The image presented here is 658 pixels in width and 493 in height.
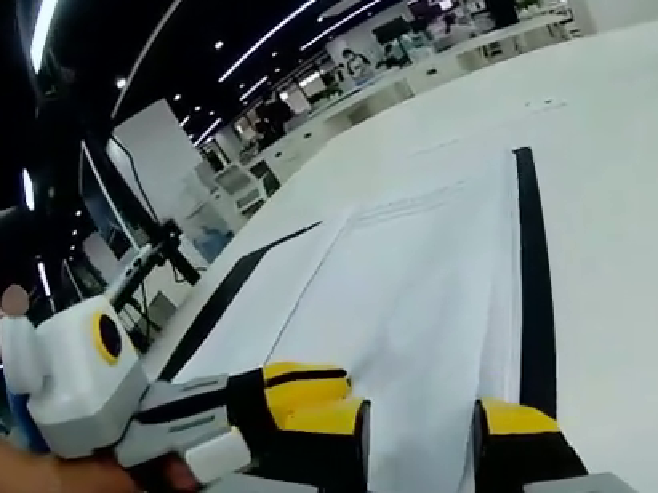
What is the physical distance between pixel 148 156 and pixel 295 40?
314.6 cm

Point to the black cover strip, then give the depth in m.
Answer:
(532, 282), 0.157 m

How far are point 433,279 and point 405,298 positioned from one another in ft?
0.07

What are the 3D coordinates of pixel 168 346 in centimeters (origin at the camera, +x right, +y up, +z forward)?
(-27.3, -15.6, 49.8)

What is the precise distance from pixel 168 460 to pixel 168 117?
5562 mm

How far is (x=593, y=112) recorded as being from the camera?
257 mm

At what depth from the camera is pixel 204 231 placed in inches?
174.49

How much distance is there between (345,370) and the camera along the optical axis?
0.592 feet

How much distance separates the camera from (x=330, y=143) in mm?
1116

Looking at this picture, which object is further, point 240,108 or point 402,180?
point 240,108

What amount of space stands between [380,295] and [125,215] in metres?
0.57

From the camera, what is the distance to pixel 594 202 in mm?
168

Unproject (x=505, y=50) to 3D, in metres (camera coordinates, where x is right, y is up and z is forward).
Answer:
(2.177, 2.710, 3.533)

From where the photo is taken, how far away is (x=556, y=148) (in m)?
0.25

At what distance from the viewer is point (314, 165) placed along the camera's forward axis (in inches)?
36.21

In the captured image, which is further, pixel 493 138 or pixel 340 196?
pixel 340 196

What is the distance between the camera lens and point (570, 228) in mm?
168

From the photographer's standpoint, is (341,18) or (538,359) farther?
(341,18)
